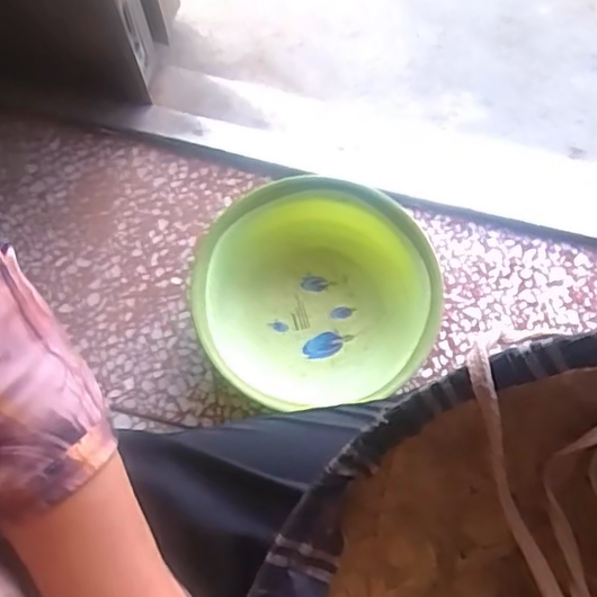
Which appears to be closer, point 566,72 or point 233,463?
point 233,463

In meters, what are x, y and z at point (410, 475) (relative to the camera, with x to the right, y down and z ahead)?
(0.057, 0.090, 0.344)

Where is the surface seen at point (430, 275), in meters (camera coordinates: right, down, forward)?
(0.159, -0.028, 0.809)

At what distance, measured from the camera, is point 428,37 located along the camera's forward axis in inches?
39.88

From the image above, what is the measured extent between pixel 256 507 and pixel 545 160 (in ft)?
2.486

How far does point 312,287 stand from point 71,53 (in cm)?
50.9

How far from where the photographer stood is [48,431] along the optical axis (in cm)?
31.9

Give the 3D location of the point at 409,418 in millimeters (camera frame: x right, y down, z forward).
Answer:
(54, 58, 326)

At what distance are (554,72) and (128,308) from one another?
2.273ft

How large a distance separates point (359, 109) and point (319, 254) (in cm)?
26.0

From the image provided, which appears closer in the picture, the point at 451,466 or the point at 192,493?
the point at 451,466

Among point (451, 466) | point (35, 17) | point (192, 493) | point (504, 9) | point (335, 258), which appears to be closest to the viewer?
point (451, 466)

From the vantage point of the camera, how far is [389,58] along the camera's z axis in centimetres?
99.7

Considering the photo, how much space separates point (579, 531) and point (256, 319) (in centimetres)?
51.4

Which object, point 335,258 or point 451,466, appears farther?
point 335,258

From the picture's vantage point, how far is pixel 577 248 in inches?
34.19

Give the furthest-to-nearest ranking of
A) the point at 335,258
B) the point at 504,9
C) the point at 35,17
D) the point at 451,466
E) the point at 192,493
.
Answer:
the point at 504,9 → the point at 35,17 → the point at 335,258 → the point at 192,493 → the point at 451,466

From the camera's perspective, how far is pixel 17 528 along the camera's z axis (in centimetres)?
32.1

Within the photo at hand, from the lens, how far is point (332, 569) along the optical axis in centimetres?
35.4

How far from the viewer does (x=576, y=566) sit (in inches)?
13.29

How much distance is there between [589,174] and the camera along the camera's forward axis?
945mm

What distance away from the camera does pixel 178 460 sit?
1.274 feet

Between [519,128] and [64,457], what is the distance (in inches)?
33.32
